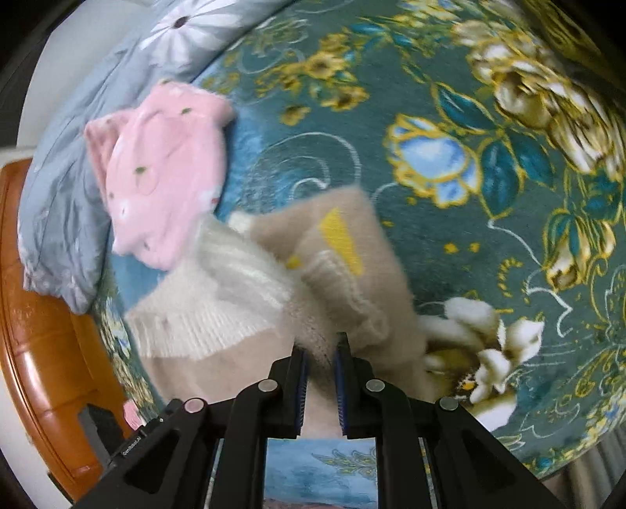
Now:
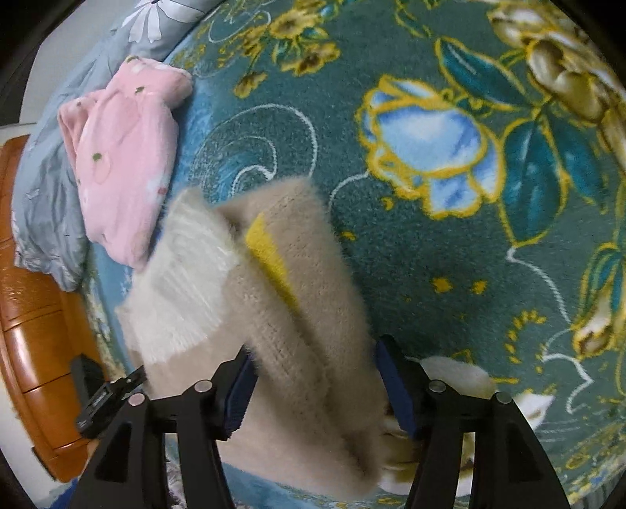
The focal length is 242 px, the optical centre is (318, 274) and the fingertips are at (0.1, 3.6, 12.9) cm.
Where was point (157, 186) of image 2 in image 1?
[211, 196]
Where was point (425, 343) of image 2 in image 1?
[445, 289]
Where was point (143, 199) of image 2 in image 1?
[197, 207]
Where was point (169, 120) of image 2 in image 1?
[221, 139]
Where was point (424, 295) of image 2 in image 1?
[441, 257]
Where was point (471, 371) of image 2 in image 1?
[480, 306]
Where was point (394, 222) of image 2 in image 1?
[416, 213]
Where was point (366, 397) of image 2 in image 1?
[411, 336]
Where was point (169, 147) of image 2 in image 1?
[222, 163]
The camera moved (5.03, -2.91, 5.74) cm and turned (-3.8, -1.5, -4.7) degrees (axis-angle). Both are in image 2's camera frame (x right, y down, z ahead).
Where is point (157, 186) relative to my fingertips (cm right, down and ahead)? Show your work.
Same point in image 1: (211, 196)
Lens distortion: too large to triangulate
Estimated depth ≈ 18.9 cm
Right of the camera ≈ -16.0 cm
Down from the camera ≈ -8.6 cm
From the fingertips = (right, down, depth) - fingertips = (-16.0, -8.6, 18.9) - (0.1, 3.6, 12.9) = (-16.1, -12.2, 6.0) cm
Between the fingers? no
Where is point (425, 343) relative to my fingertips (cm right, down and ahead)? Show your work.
Same point in image 1: (445, 289)
Lens distortion: large, but it mostly cancels out here
Without the rotation = (445, 289) rotated by (3.8, 1.5, 4.7) degrees = (452, 284)
Parallax in y = 284 - 343 = -59 px
Pixels from centre = 284 - 274 = 10 px
Depth = (focal length · move down - pixels from centre · move ahead) / parallax = (242 · (-2.91) - 10 · 5.74) / (-59) = (-704.22 - 57.4) / (-59) = -761.62 / (-59) = 12.9 cm
Right of the camera ≈ 6.3 cm
Down from the camera ≈ 4.1 cm
From the fingertips = (right, down, depth) - fingertips = (6.3, 4.1, 12.9) - (0.1, 3.6, 12.9) = (6.2, 0.5, 0.0) cm
Between the fingers? no
